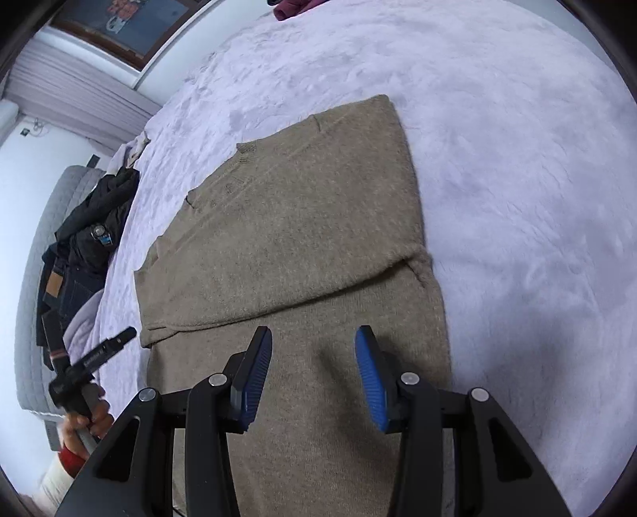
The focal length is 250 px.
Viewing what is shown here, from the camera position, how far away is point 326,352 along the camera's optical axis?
14.8 centimetres

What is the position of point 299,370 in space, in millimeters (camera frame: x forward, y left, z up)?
(154, 8, -66)

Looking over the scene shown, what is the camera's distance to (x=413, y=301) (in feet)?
0.417

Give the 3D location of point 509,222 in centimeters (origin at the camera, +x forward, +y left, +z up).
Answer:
(10.8, -11.8, 2.9)

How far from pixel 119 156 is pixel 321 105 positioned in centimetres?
144.0

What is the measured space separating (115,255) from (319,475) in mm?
839

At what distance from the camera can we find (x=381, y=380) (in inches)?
2.93

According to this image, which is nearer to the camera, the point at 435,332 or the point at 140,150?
the point at 435,332

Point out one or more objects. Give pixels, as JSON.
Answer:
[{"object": "lilac cover", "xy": [516, 159]}, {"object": "grey headboard", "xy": [34, 259]}]

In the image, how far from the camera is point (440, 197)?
5.36 inches

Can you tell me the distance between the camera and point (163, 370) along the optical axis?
0.263 metres

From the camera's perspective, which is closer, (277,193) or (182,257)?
(277,193)

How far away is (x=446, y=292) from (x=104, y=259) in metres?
0.928

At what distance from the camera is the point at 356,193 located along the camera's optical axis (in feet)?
0.552

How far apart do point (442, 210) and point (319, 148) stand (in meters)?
0.123

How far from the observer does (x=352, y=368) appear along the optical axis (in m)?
0.136

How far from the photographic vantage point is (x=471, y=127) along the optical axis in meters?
0.130

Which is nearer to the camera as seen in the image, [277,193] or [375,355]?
[375,355]
